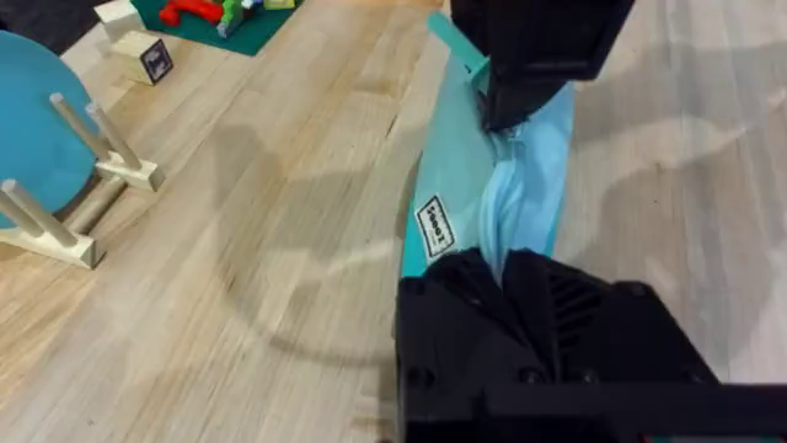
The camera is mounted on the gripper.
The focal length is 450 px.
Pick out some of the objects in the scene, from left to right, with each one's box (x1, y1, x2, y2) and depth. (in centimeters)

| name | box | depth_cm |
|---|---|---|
| blue plate | [0, 31, 97, 213] | 28.1 |
| wooden block | [0, 229, 103, 269] | 27.8 |
| wooden block | [96, 151, 165, 192] | 31.4 |
| wooden block | [112, 31, 173, 85] | 36.9 |
| dark green mat | [132, 0, 295, 55] | 42.6 |

